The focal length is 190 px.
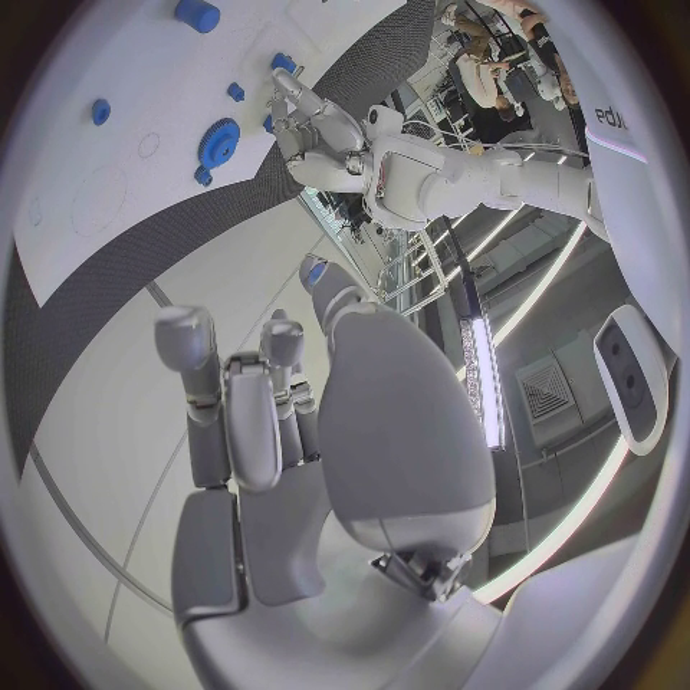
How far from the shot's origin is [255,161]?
0.292 m

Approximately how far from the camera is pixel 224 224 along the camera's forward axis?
40.0cm

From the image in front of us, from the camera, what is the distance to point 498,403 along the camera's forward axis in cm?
48.0

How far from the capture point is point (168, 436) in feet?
2.678

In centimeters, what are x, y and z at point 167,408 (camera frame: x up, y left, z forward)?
(-28.9, 96.5, 82.3)

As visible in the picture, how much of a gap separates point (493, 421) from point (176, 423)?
58.26 inches

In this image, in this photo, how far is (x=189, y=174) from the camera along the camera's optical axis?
0.175 m

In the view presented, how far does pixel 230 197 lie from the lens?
12.94 inches

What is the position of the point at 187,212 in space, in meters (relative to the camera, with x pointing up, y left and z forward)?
(0.179, 0.255, 0.240)

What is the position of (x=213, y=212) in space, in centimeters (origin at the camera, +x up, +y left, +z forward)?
(21.6, 25.4, 31.2)

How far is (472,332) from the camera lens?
59.7 centimetres

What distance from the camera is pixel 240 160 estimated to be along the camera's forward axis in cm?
25.2

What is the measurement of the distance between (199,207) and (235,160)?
0.306 feet

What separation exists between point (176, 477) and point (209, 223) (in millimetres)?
1220

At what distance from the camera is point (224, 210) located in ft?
1.138
